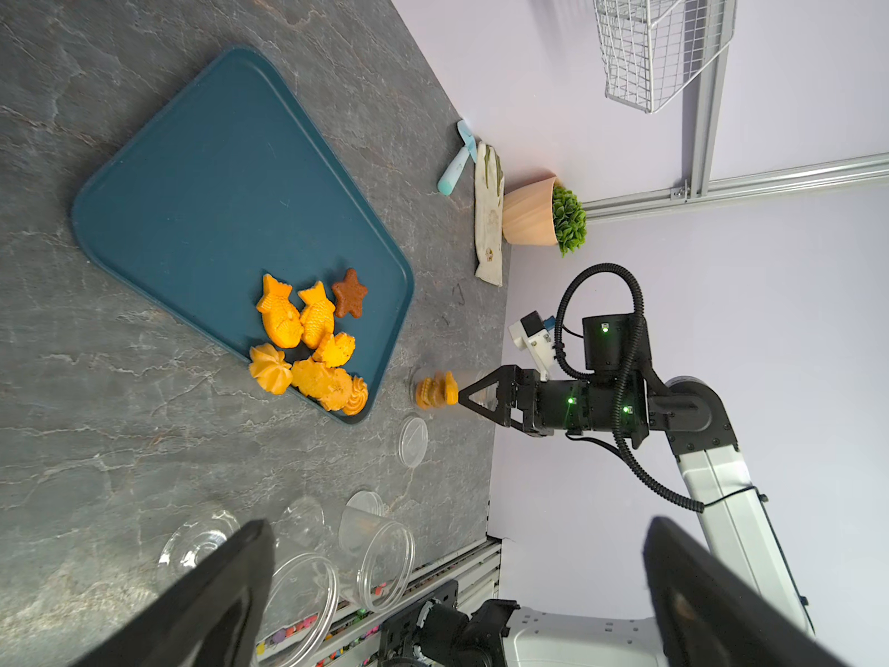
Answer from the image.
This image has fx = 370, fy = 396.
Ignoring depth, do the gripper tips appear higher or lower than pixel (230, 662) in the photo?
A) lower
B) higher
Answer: B)
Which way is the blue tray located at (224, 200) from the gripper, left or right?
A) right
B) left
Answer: B)
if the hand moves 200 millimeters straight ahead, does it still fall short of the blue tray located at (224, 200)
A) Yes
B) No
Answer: A)
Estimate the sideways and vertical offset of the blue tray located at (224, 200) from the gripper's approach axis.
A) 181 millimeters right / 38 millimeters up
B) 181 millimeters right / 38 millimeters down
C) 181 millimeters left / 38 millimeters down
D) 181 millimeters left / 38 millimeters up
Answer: D)
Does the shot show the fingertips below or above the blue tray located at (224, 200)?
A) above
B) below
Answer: B)
